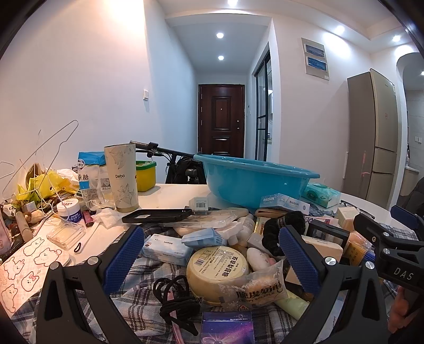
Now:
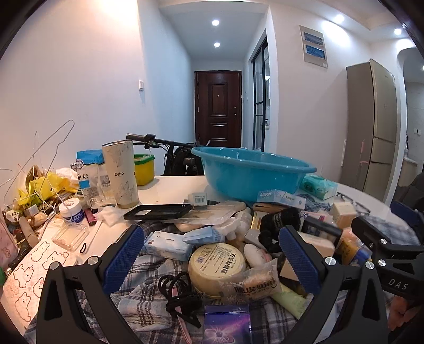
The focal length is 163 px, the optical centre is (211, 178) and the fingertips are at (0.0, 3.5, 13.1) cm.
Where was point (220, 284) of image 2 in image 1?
[221, 288]
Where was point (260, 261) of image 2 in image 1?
[264, 264]
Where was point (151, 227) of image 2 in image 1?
[149, 231]
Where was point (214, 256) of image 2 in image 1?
[214, 259]
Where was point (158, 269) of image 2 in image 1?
[154, 273]
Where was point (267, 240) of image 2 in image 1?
[271, 243]
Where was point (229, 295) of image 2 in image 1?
[230, 300]
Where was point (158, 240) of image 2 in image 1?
[156, 242]
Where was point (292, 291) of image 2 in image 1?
[298, 297]
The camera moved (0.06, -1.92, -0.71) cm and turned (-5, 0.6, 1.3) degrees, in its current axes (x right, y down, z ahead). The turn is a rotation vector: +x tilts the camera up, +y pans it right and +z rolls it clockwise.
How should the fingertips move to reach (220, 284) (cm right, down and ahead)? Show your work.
Same point in image 1: (221, 288)
Lens distortion: significant, but it mostly cancels in the depth
With the camera's turn undone = (221, 288) rotated by (5, -0.6, -1.3) degrees = (221, 268)
Shift in y = 268 - 284 = -16 px
Pixels from centre = 268 - 178 = 90 px
Depth = (focal length * move down - pixels from centre * move ahead) / shift = (163 * (-1.92) - 90 * (-0.71)) / (-16) = (-312.96 - (-63.9)) / (-16) = -249.06 / (-16) = 15.6 cm
Right of the camera: about 1.0 cm
Down from the camera: about 12.0 cm
From the fingertips = (right, down, depth) - fingertips = (1.0, 12.0, 15.6) - (0.0, 3.5, 13.1) = (1.0, 8.5, 2.5) cm
Would closing now pinch that exact spot? no
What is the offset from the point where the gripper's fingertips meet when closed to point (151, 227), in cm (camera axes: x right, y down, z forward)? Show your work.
Same point in image 1: (149, 231)
Lens distortion: small
With the camera's turn undone = (149, 231) rotated by (5, -0.6, -1.3) degrees = (150, 217)
Shift in y = 217 - 227 = -10 px
Pixels from centre = 217 - 178 = 39 px
Depth = (focal length * move down - pixels from centre * move ahead) / shift = (163 * (-1.92) - 39 * (-0.71)) / (-10) = (-312.96 - (-27.69)) / (-10) = -285.27 / (-10) = 28.5 cm
Right of the camera: about -11.4 cm
Down from the camera: about 9.4 cm
From the fingertips = (right, down, depth) - fingertips = (-11.4, 9.4, 28.5) - (0.0, 3.5, 13.1) = (-11.4, 5.9, 15.4) cm
Would closing now pinch that exact spot? no
